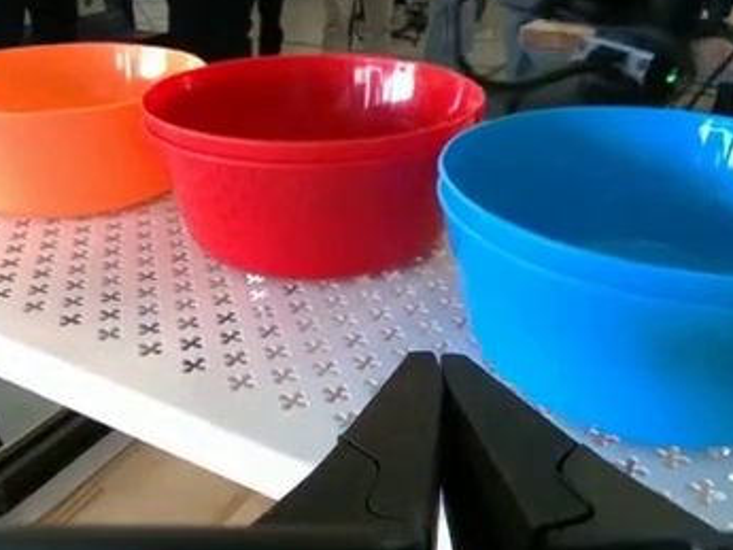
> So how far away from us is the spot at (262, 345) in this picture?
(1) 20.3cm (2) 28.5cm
1
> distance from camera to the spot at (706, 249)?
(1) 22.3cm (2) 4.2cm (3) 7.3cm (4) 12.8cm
1
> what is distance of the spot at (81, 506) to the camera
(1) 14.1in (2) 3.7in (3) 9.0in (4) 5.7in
1
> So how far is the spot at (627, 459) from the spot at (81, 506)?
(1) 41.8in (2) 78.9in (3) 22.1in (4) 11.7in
4
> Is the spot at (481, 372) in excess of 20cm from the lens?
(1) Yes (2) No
2
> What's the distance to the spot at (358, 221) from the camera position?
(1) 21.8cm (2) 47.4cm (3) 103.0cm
1
